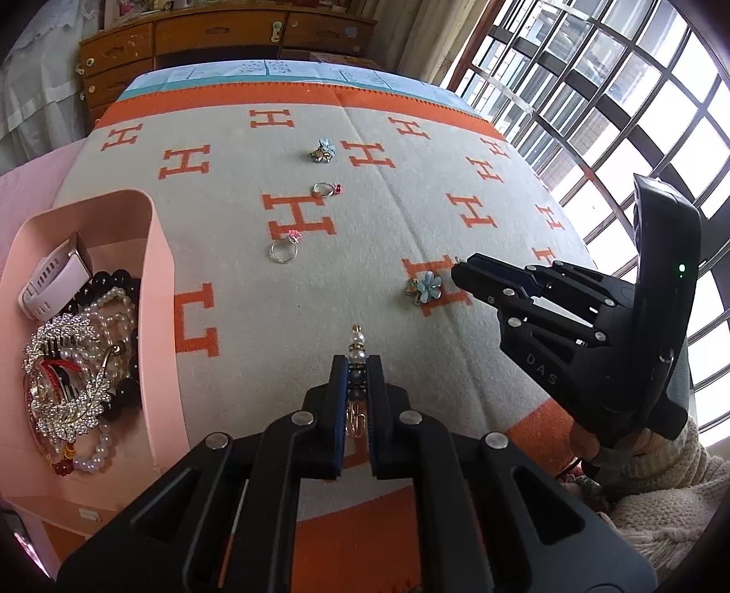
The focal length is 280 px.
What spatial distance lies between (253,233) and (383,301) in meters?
0.097

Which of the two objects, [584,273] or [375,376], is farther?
[584,273]

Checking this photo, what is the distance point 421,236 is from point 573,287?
0.124 metres

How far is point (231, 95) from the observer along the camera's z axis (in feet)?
0.866

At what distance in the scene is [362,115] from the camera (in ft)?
0.994

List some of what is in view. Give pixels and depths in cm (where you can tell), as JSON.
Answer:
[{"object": "blanket", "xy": [228, 219], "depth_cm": 17.7}, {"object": "barred window", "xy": [593, 91]}, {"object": "pearl drop earring", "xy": [357, 347], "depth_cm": 12.9}, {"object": "pink organizer box", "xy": [155, 255], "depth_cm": 11.2}, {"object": "pink stone", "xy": [285, 248], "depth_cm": 17.8}, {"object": "red stone", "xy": [326, 188], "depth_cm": 21.6}]

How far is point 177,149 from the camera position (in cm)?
19.7

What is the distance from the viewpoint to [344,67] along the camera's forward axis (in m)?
0.413

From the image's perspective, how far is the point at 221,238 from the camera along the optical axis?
0.552 ft

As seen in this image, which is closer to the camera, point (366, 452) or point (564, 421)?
point (366, 452)

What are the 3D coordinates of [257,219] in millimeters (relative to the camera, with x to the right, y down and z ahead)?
(-70, -47, 183)

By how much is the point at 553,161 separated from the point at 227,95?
2.499 ft

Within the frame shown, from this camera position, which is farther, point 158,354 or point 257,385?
point 257,385

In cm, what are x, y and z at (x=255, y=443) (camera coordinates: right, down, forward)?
(-3.0, 4.6, 6.9)

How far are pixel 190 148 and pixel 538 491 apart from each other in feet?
1.015

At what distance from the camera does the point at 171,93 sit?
24.6 centimetres

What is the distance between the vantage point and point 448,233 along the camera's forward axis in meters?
0.231

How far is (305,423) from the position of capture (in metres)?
0.072
